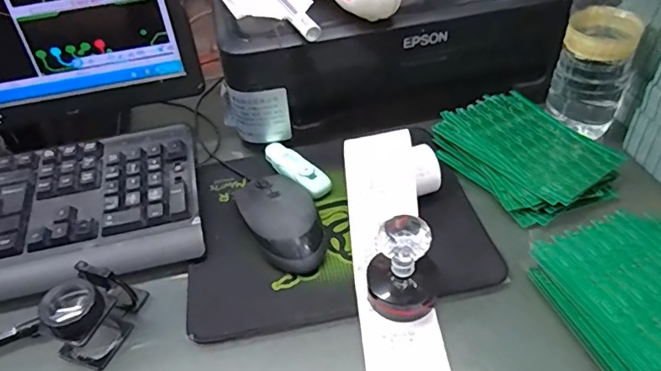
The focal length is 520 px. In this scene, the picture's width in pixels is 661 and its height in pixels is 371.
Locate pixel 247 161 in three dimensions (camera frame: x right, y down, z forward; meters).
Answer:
(-0.087, -0.025, 0.541)

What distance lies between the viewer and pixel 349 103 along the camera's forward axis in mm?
532

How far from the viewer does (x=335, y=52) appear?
0.490m

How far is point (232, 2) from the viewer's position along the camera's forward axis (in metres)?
0.516

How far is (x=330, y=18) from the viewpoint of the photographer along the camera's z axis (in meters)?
0.486

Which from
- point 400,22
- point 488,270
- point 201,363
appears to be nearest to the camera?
point 201,363

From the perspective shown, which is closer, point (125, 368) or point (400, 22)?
point (125, 368)

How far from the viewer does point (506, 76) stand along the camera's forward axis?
0.545 meters

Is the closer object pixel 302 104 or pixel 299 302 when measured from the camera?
pixel 299 302

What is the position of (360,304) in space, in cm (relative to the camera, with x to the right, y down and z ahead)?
(2.3, 9.0, 38.9)

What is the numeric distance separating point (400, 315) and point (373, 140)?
15.3 cm

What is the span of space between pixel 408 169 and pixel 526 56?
20.5 cm

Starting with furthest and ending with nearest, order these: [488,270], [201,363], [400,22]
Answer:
[400,22]
[488,270]
[201,363]

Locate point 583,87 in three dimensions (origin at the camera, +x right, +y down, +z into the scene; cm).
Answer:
(24.0, -9.3, 48.9)

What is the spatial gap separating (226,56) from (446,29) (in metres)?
0.210

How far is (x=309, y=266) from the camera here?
410 millimetres

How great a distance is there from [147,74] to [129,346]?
0.255m

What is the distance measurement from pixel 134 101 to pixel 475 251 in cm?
35.5

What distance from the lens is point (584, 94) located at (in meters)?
0.492

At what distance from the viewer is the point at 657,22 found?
0.468 metres

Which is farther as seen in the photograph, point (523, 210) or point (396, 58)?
point (396, 58)

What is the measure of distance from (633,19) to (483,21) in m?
0.128

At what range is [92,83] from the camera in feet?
1.596
